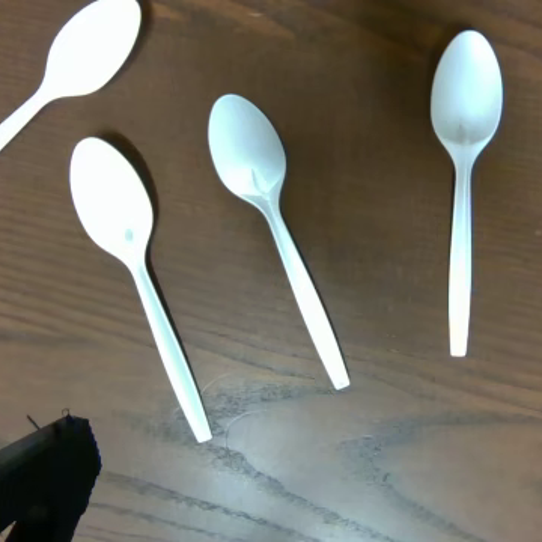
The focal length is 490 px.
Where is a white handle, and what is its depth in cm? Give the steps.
Position in the image: (166, 339)
Opposite edges: (137, 268), (206, 440)
Span in pixels = √((206 - 137)² + (440 - 268)²) = 185 px
Real span ≈ 9.9 cm
Distance from the camera = focal length · real span / span in pixels = 490 · 9.9 / 185 = 26.2 cm
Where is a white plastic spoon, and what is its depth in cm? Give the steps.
Position in the image: (467, 88)
Opposite edges: (466, 32), (466, 351)
Span in pixels = 351 - 32 = 319 px
Real span ≈ 16.7 cm
Distance from the camera = focal length · real span / span in pixels = 490 · 16.7 / 319 = 25.7 cm
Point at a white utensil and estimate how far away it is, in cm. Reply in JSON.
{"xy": [95, 39], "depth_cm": 25.4}
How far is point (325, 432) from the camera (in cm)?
26.3
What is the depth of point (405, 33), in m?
0.265
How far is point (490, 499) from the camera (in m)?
0.263
